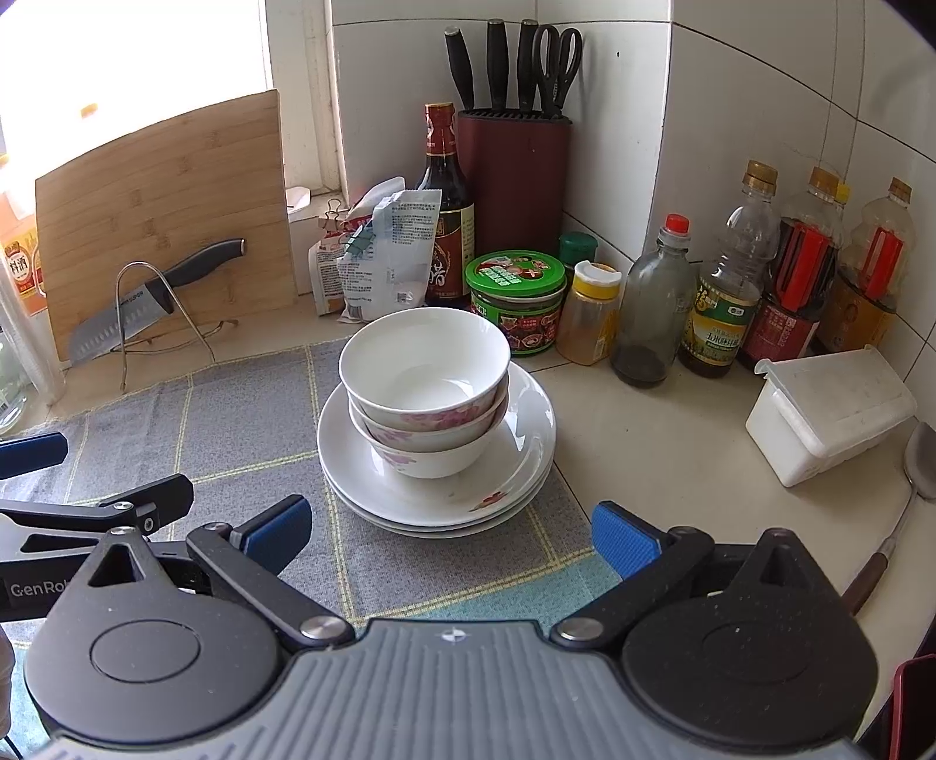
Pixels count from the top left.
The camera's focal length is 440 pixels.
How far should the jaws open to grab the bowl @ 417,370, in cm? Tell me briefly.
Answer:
Just about 10.7 cm.
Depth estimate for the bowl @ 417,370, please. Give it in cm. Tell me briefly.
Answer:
Close to 31.3 cm.
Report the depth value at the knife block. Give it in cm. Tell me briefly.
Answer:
I'd say 41.2 cm.
